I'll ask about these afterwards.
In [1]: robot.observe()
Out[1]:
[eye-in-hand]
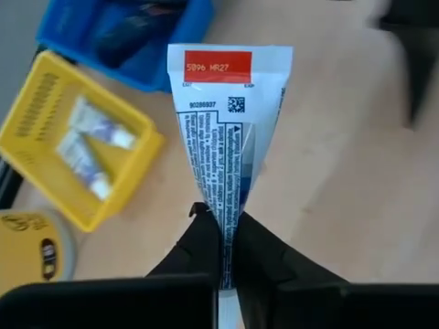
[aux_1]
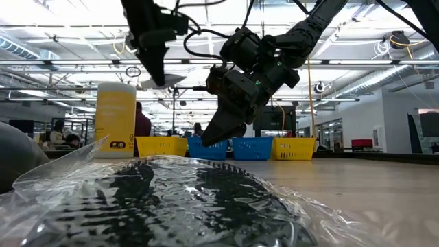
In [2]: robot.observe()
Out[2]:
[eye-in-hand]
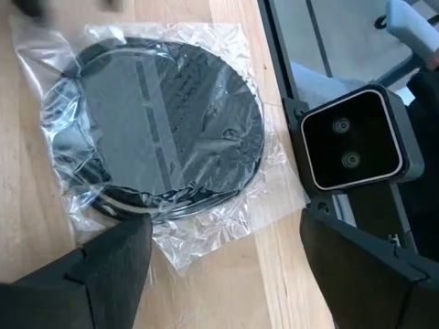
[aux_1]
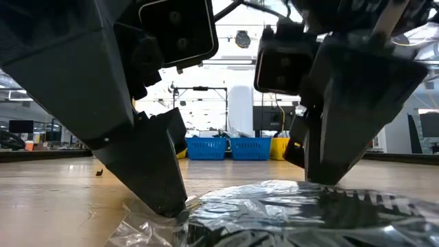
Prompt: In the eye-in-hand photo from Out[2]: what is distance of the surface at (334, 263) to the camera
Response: 9 cm

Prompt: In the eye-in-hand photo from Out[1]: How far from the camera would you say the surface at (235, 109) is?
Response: 8 cm

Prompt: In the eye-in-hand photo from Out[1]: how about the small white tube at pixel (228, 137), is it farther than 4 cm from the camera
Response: yep

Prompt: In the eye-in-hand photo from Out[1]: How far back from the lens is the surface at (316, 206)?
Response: 25 cm

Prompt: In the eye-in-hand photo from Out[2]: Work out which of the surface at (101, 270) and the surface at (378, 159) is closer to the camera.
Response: the surface at (101, 270)

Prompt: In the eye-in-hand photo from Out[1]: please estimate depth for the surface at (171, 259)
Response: 7 cm

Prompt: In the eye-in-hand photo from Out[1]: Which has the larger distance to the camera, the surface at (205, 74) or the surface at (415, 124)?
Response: the surface at (415, 124)

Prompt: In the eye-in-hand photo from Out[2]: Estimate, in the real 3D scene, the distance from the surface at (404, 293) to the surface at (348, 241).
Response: 2 cm

